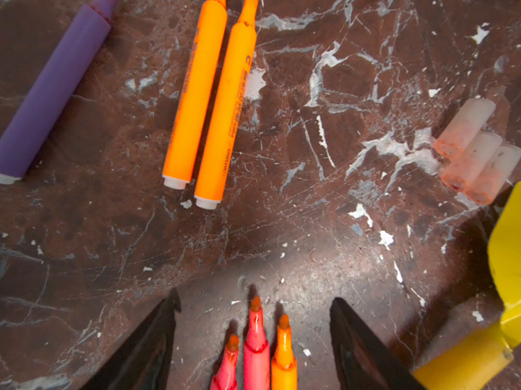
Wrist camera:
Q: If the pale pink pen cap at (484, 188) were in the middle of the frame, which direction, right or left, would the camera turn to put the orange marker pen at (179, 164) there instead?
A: left
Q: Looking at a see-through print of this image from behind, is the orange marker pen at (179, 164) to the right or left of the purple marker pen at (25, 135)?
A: left
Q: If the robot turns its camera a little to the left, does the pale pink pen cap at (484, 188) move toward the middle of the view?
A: no
